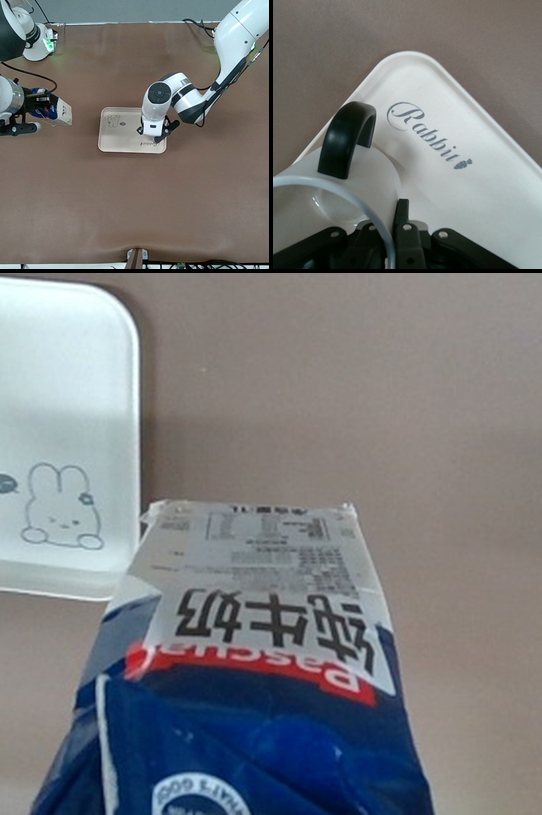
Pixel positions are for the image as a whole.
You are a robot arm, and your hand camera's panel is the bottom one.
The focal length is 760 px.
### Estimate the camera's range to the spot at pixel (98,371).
I'd say 18.8 inches.

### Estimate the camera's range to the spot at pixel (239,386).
I'd say 18.7 inches.

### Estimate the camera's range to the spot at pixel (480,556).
I'd say 19.9 inches.

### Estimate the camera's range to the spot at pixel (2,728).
I'd say 24.6 inches.

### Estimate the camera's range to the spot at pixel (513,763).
I'd say 22.9 inches.

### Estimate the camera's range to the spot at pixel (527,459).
I'd say 18.6 inches.

